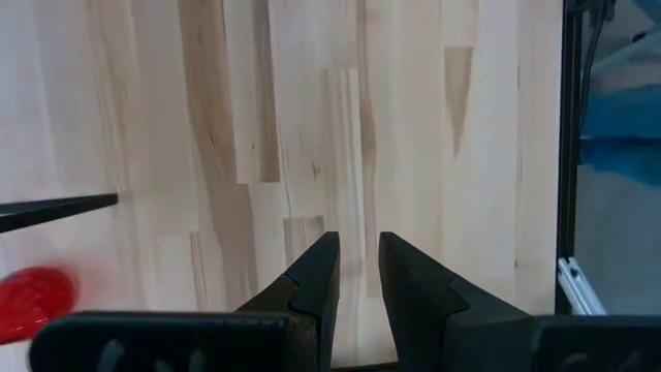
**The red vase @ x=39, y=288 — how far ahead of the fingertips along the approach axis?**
About 17.2 centimetres, forward only.

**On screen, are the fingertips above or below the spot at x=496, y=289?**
In the picture, the fingertips are above the spot at x=496, y=289.

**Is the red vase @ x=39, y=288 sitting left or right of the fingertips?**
From what I can see, left.

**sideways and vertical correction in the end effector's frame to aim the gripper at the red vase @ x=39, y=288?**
Move the gripper 29.6 centimetres left and 14.6 centimetres down.

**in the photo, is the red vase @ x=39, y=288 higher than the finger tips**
No.

